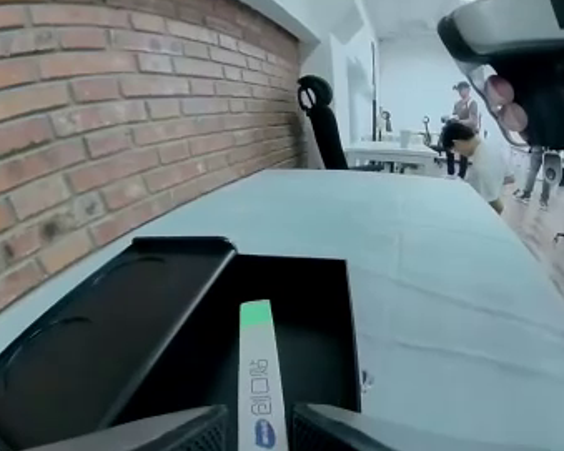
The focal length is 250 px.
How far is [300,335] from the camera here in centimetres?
22.2

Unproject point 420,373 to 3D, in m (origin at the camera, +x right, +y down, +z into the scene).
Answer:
(0.122, 0.120, 0.176)

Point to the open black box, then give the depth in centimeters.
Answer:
(298, 318), 24.1 centimeters

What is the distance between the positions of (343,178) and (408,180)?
21.3cm

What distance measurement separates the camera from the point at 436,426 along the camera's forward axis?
0.13m

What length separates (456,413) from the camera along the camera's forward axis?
0.14 metres

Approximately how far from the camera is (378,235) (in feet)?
1.39

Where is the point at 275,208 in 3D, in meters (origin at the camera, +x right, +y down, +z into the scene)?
(-0.015, -0.039, 0.582)

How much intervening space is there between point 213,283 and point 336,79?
1.65 meters

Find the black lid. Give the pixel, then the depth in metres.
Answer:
[95,343], 0.133 metres

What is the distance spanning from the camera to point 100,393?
0.323 ft

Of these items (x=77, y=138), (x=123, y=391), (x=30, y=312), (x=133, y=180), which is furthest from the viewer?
(x=133, y=180)

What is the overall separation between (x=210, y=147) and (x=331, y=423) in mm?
818

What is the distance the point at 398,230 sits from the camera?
44.0 centimetres

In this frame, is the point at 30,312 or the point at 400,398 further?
the point at 30,312

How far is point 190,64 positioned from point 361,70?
2494mm

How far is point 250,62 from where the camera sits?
0.96 m

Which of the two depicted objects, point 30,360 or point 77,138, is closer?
point 30,360

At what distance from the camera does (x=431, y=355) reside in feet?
0.63
